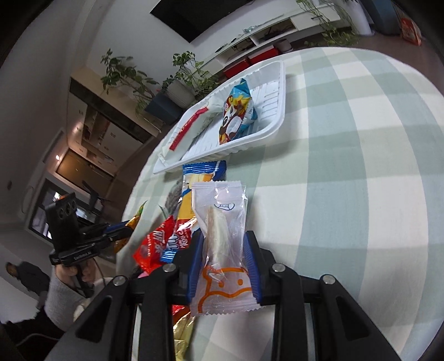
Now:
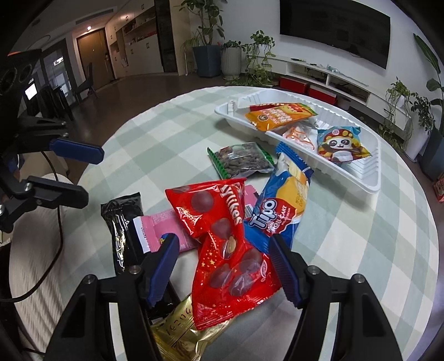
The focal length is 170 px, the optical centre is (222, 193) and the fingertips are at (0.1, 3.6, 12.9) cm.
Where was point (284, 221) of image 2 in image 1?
[186, 234]
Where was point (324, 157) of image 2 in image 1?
[222, 142]
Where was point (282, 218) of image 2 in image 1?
[183, 233]
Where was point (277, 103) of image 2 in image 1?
[183, 127]
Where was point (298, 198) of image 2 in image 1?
[191, 209]
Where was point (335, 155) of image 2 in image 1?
[229, 131]
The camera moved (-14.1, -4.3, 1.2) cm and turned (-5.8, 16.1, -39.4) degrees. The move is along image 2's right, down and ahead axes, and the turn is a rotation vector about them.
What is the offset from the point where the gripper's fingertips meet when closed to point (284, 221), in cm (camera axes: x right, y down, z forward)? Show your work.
Same point in image 1: (186, 234)
Lens distortion: small
Corrected for the turn = (186, 234) rotated by (5.8, -16.1, 39.4) degrees = (121, 169)
Parallax in x = 121 − 284 = -163 px
Pixels from centre = 121 − 222 = -101 px
Depth = (focal length × move right − pixels from centre × move ahead) ÷ parallax = (170 × (-14.1) − (-101) × 1.2) ÷ (-163) = (-2397 − (-121.2)) ÷ (-163) = -2275.8 ÷ (-163) = 14.0 cm
Right of the camera ≈ 5.4 cm
Down from the camera ≈ 2.4 cm
Offset = (right, down, depth) − fingertips = (5.4, 2.4, 14.0) − (0.1, 3.6, 12.9) = (5.3, -1.2, 1.1) cm
Between the fingers? no
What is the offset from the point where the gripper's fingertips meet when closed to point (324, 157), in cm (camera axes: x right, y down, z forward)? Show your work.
Same point in image 1: (222, 142)
Lens distortion: too large to triangulate
Depth ≈ 19.8 cm
Right of the camera ≈ 13.9 cm
Down from the camera ≈ -4.9 cm
Offset = (right, down, depth) − fingertips = (13.9, -4.9, 19.8) − (0.1, 3.6, 12.9) = (13.8, -8.5, 6.9) cm
Between the fingers? no
